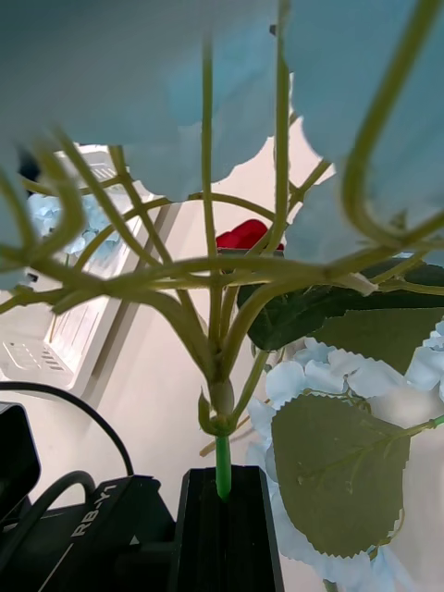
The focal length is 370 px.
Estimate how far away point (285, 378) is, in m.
0.278
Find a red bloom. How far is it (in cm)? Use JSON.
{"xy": [249, 233], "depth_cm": 34.2}
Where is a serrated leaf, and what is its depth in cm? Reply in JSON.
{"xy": [344, 479], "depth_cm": 20.5}
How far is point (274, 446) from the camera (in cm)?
20.6
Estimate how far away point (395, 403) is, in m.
0.263
